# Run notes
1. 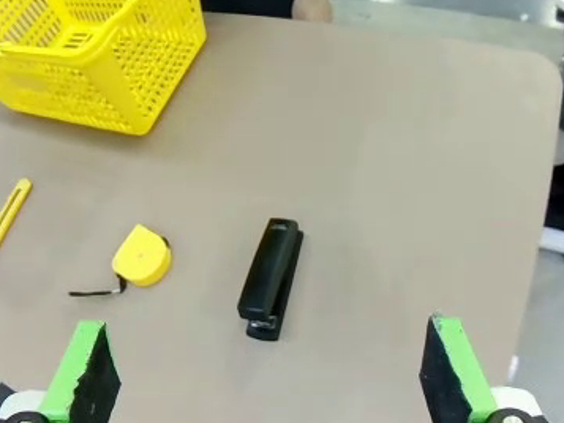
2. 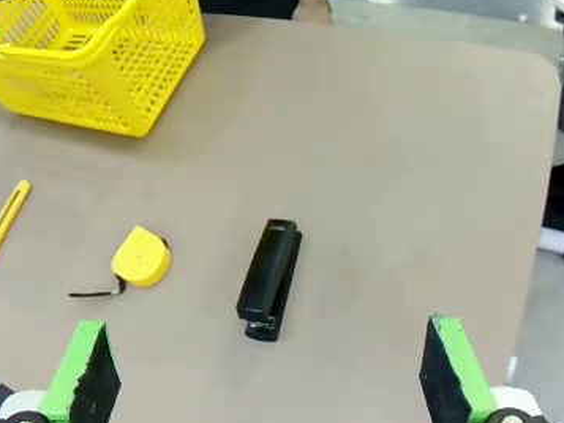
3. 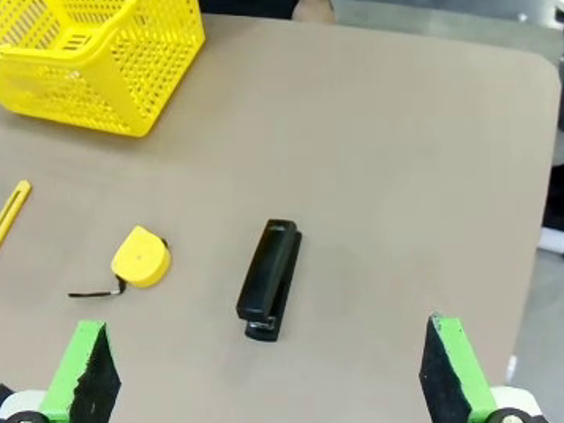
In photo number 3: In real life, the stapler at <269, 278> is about five inches long.
